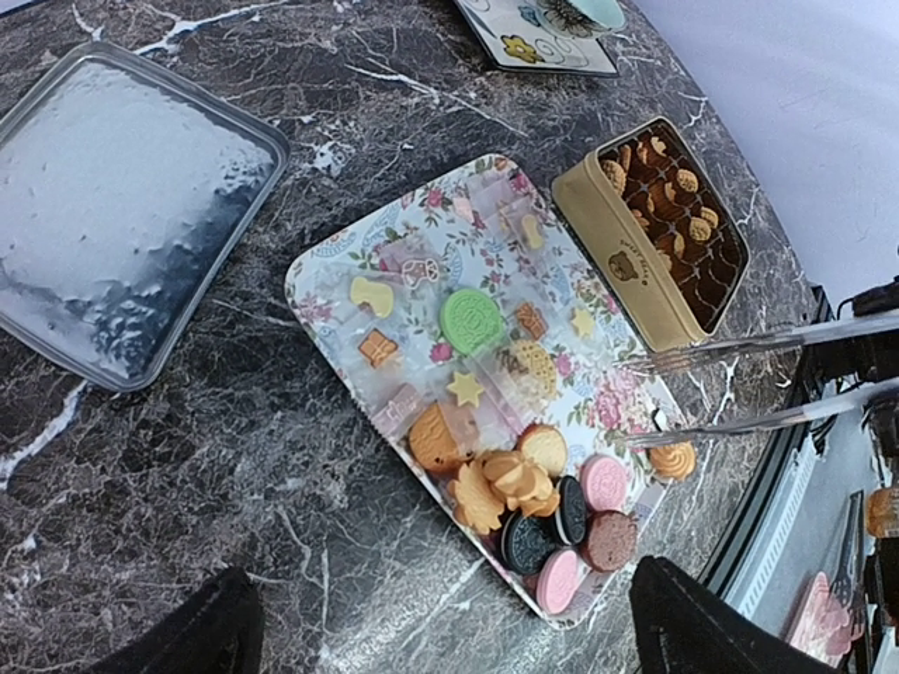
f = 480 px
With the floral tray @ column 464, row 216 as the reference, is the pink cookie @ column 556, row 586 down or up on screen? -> down
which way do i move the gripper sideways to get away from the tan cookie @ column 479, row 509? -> left
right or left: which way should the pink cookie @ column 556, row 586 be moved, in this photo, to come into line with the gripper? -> left
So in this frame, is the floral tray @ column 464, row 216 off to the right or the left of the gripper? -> right
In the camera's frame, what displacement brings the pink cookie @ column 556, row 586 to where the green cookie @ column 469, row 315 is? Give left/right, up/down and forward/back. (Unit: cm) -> left: 5.6 / up: 17.3 / forward: 2.8
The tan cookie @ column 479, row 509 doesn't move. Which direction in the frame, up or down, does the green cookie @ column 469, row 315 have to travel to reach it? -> down
